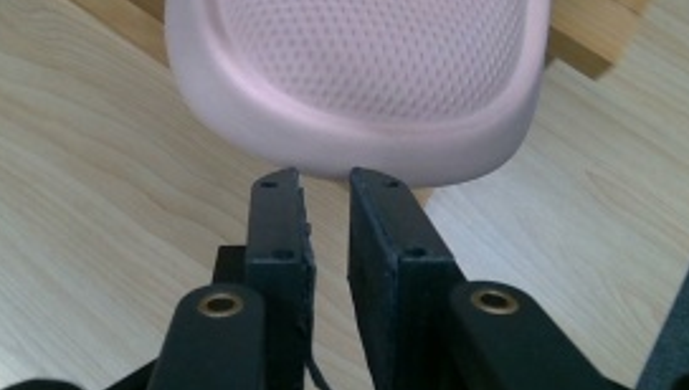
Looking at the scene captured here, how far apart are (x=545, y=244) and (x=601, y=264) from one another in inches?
1.39

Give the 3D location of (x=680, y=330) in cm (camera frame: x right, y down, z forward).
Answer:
(59.6, 24.2, 106.9)

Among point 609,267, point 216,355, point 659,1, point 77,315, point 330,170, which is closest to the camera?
point 216,355

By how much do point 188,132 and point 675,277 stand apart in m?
0.309

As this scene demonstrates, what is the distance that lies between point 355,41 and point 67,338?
0.770 ft

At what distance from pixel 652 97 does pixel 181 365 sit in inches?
16.35

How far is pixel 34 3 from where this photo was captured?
1.098 feet

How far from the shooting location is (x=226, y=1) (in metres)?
0.148

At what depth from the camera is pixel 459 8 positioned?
0.158 metres

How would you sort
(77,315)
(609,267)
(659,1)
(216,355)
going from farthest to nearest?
(659,1) → (609,267) → (77,315) → (216,355)

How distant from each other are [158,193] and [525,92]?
0.226 meters

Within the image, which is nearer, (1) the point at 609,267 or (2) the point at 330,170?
(2) the point at 330,170

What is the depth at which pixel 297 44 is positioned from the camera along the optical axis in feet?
0.483

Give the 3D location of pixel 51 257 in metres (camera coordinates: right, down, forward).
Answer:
(-0.164, 0.035, 0.294)

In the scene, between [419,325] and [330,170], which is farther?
[330,170]

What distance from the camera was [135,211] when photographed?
310mm

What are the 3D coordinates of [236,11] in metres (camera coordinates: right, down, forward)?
(-0.030, -0.050, 0.146)

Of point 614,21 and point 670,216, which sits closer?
point 614,21

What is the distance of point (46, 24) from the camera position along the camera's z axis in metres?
0.333

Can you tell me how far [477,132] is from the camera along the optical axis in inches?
6.03

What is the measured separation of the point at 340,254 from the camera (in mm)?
326

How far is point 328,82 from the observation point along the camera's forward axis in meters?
0.142

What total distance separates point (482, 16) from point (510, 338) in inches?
4.55
